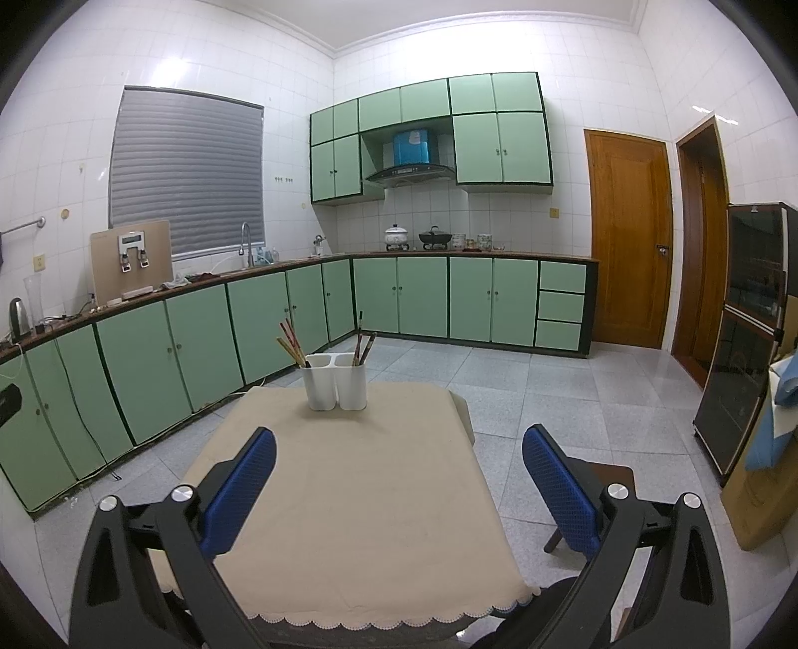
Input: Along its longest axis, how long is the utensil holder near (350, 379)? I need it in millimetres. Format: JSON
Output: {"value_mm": 141}
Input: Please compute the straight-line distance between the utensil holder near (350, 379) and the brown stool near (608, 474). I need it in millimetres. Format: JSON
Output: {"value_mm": 853}
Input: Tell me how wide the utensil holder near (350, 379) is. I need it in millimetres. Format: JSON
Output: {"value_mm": 72}
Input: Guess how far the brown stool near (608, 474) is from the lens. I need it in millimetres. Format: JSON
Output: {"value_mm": 747}
